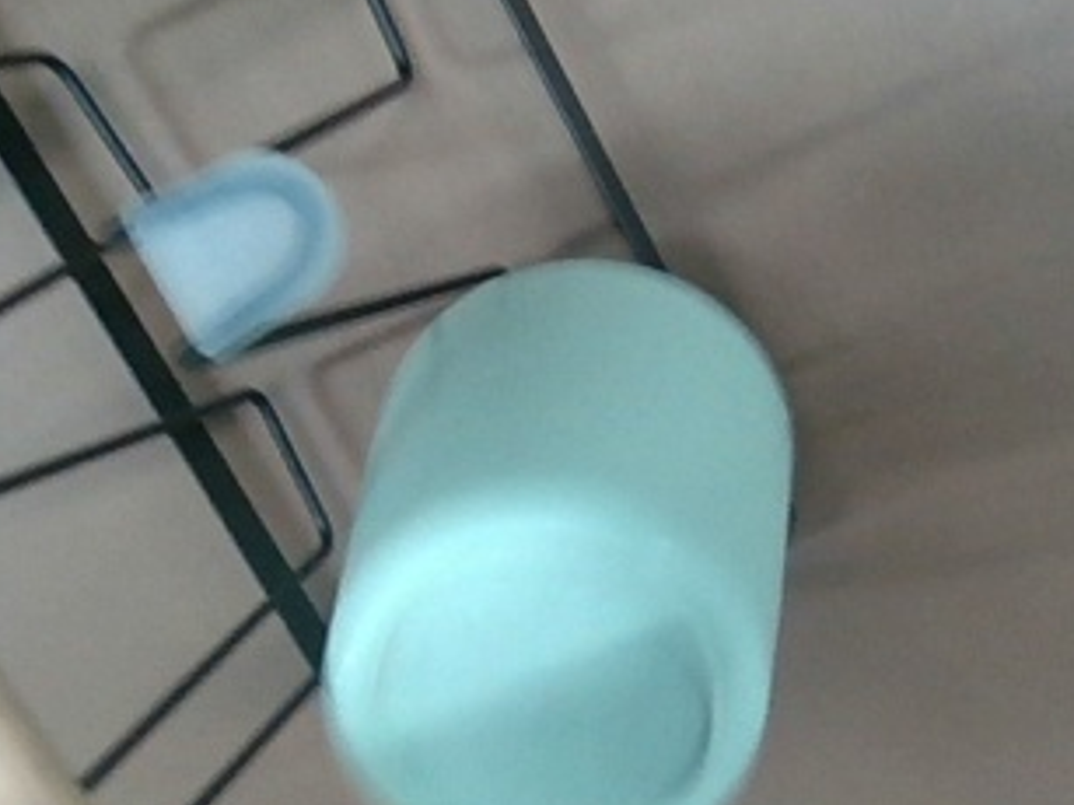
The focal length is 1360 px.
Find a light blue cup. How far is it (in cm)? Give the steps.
Pixel: (557, 600)
Endpoints: (350, 546), (777, 599)
Apparent size = √((777 − 350)² + (599 − 546)²) = 430 px
True size ≈ 5.8 cm
Depth = focal length × true size ÷ apparent size = 1360 × 5.8 ÷ 430 = 18.3 cm
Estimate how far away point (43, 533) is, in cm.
37.3
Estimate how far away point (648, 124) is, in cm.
29.9
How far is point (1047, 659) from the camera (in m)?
0.323
